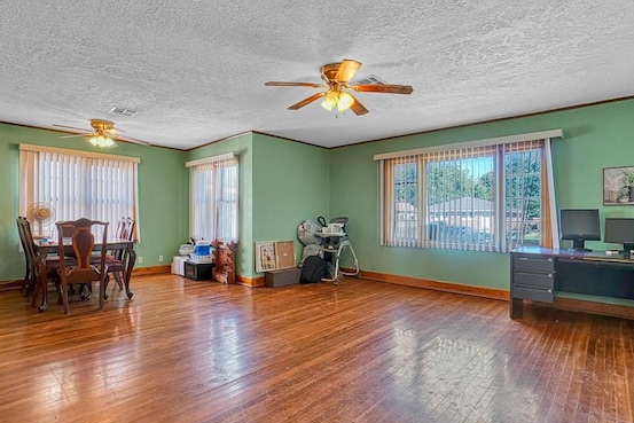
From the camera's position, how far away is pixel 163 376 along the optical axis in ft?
8.04

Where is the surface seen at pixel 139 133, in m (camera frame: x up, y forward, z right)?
(1.32, 5.76, -3.03)

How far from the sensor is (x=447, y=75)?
339 cm

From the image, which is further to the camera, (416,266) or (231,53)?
(416,266)

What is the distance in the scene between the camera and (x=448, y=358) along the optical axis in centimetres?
283

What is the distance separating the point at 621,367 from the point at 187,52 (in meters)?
4.32

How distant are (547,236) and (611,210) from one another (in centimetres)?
72

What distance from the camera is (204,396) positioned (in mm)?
2189

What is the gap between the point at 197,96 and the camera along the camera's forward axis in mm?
3959

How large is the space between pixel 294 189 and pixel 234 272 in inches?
71.9

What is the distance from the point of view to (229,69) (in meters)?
3.19

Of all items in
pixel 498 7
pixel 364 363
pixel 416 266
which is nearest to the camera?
pixel 498 7

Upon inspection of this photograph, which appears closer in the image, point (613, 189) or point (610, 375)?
point (610, 375)

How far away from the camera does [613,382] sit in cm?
244

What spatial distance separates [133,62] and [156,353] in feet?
8.41

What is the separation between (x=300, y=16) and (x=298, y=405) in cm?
254

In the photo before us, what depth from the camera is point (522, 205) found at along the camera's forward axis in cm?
471

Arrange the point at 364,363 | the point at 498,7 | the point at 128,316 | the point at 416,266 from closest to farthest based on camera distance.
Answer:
the point at 498,7
the point at 364,363
the point at 128,316
the point at 416,266

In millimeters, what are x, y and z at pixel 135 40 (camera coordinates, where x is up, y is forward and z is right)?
(1334, 2658, -1417)

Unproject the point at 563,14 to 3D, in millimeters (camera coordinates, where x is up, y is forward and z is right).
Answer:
(1342, 2364, 1678)

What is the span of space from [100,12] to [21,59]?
1317mm

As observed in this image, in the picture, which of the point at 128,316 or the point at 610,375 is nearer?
the point at 610,375

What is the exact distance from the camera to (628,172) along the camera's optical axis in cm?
402
